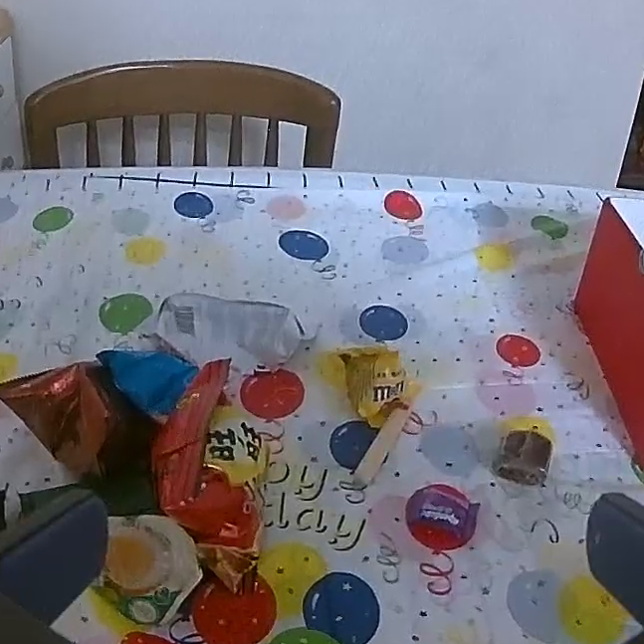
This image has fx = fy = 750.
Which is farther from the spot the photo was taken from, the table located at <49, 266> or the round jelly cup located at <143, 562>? The table
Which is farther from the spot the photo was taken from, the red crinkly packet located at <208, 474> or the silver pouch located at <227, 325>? The silver pouch
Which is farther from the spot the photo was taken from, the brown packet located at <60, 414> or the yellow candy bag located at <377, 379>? The yellow candy bag
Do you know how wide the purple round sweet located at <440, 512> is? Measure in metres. 0.044 metres
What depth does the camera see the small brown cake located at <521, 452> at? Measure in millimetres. 451 millimetres
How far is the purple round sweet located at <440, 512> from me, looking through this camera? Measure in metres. 0.426 metres
